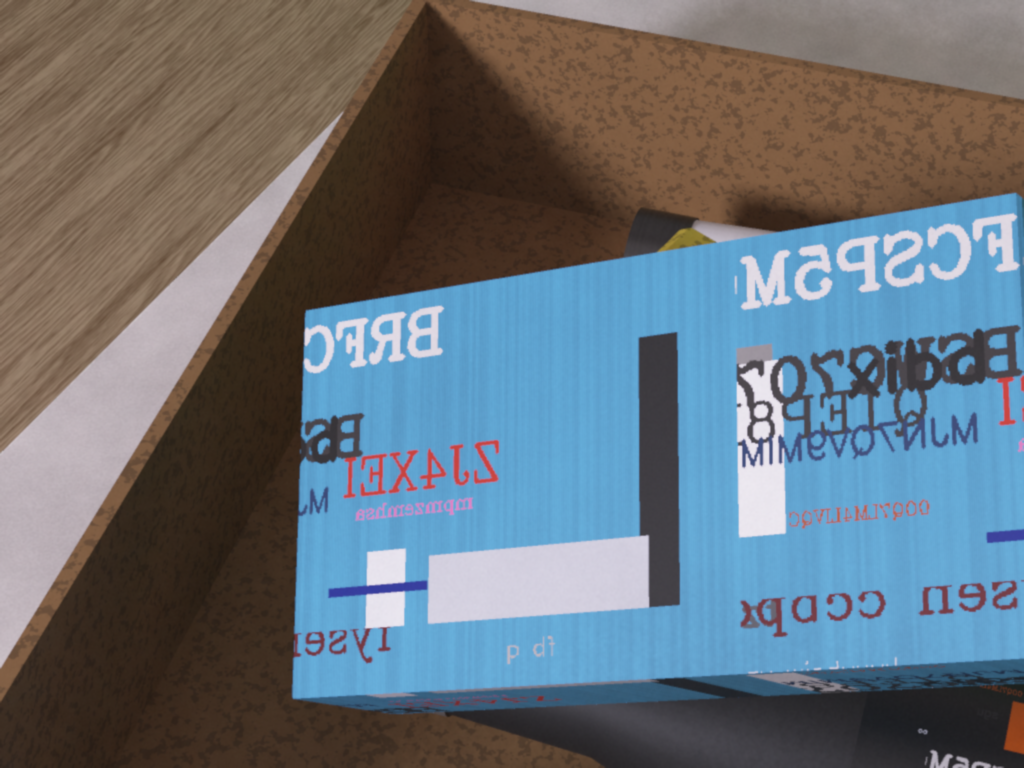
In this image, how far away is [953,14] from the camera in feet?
2.629

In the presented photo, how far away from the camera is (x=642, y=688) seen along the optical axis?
1.456 ft

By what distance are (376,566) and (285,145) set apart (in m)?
1.715

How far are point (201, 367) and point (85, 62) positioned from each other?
5.798 feet

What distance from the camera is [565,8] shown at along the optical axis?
80.3 cm

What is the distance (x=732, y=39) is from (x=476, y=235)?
0.148 meters

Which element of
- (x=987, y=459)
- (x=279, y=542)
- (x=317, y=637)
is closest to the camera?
(x=987, y=459)

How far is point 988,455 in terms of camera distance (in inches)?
15.77

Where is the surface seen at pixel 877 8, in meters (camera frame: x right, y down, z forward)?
(0.136, -0.140, 0.804)

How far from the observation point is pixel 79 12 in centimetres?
231.6

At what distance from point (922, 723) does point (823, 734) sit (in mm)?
22

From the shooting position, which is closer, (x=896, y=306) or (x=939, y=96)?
(x=896, y=306)

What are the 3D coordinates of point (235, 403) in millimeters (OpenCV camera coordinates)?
(-74, 5, 581)

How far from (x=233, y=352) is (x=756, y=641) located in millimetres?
204

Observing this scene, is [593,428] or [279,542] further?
[279,542]

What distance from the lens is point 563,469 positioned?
0.448 metres

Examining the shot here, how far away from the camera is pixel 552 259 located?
27.34 inches

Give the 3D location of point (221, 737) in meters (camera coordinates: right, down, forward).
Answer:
(-0.075, 0.091, 0.556)

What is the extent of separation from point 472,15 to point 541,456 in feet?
0.840

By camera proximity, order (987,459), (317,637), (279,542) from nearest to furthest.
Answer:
(987,459), (317,637), (279,542)

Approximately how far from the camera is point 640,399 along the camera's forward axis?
44.2 centimetres

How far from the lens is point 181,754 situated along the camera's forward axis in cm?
55.2
